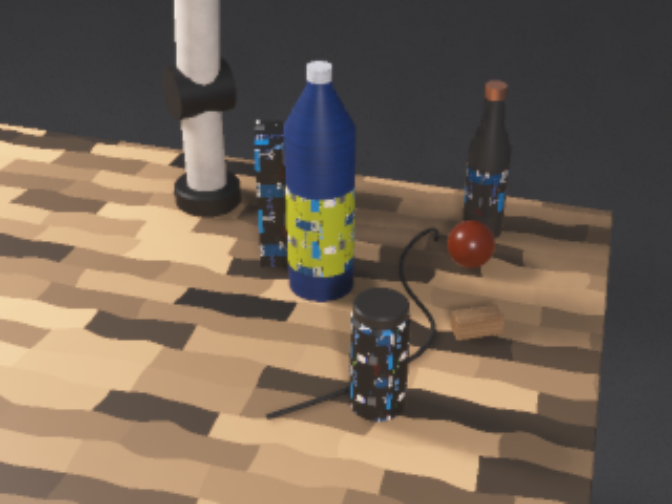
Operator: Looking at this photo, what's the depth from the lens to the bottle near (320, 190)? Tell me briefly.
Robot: Depth: 3.8 ft.
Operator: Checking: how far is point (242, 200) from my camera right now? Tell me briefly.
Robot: Around 4.8 ft.
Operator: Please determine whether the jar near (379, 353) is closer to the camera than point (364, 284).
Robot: yes
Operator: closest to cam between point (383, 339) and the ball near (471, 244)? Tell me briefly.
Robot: Point (383, 339), it seems.
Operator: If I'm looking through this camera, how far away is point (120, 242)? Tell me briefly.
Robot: Estimated at 4.5 ft.
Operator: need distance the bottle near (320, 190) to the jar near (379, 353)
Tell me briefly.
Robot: I get 0.8 ft.
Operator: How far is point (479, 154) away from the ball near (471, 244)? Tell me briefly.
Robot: Close to 0.4 ft.
